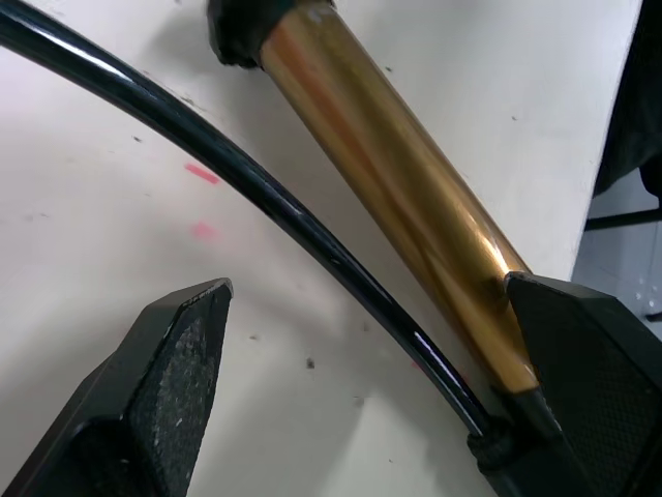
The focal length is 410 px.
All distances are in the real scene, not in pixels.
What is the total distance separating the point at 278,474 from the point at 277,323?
0.038m

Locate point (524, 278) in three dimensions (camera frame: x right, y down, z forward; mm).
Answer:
(44, 6, 93)

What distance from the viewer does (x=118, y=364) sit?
2.46 inches

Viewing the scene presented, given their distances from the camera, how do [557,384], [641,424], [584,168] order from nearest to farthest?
1. [641,424]
2. [557,384]
3. [584,168]

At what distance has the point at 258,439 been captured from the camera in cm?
10.4

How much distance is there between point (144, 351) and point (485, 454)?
0.089m

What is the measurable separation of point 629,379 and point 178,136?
0.289 feet

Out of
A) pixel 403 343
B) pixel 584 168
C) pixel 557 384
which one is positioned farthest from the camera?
pixel 584 168

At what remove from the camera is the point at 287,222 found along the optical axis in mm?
89

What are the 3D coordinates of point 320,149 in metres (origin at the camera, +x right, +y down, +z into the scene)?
(-0.004, -0.033, 0.132)

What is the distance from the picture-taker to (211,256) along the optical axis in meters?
0.112

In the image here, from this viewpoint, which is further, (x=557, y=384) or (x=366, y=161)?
(x=366, y=161)

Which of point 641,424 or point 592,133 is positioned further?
point 592,133

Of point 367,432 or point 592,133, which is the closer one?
point 367,432

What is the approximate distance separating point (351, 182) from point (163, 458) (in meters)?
0.083

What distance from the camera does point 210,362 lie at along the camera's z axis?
0.084 meters

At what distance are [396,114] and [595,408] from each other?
84 millimetres

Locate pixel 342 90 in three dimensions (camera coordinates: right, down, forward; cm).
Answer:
(0.3, -4.5, 11.3)

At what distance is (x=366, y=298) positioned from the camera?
97 millimetres

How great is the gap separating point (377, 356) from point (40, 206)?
9.7cm

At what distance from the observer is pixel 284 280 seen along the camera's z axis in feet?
0.386

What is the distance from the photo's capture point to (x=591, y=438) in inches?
2.77

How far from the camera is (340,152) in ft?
0.384
